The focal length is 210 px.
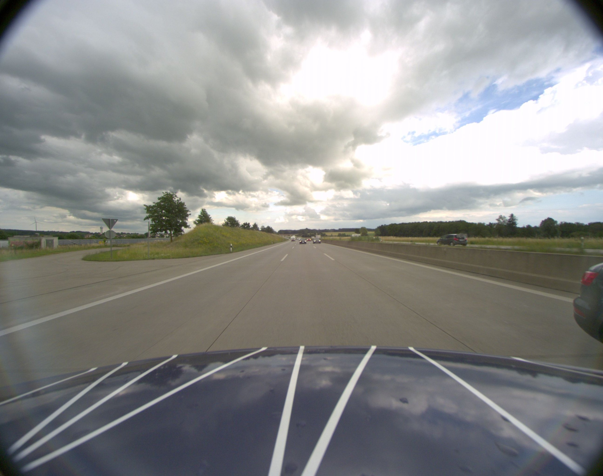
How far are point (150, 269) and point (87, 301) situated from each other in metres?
7.40

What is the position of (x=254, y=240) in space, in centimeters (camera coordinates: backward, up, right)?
(-5772, 7, -1314)

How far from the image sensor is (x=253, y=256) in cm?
2074

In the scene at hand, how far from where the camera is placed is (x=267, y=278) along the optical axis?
8.98 metres

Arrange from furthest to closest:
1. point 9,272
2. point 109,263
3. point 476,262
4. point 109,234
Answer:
point 109,234, point 109,263, point 9,272, point 476,262

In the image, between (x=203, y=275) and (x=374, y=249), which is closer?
(x=203, y=275)

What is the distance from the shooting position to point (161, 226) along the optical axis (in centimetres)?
3723

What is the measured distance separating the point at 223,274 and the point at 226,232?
39831mm

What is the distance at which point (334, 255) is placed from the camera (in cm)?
1877

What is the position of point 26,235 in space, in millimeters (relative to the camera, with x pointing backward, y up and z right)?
(-43940, 1019, -57343)

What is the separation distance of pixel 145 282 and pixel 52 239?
5847cm

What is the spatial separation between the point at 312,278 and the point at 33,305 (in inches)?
330

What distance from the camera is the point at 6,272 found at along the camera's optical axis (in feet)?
42.3

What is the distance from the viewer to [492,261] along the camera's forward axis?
3.88 metres

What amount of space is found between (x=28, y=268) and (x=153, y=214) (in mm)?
24889

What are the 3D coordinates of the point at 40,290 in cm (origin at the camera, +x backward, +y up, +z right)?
(-778, -185, -963)

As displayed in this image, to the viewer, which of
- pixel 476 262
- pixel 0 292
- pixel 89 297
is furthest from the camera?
pixel 0 292

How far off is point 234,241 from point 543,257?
41814 mm

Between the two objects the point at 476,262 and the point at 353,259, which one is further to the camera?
the point at 353,259

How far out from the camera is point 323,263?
1317cm

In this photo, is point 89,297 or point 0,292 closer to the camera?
point 89,297

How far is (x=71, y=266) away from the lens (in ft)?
51.3

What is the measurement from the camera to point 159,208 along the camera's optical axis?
129 ft
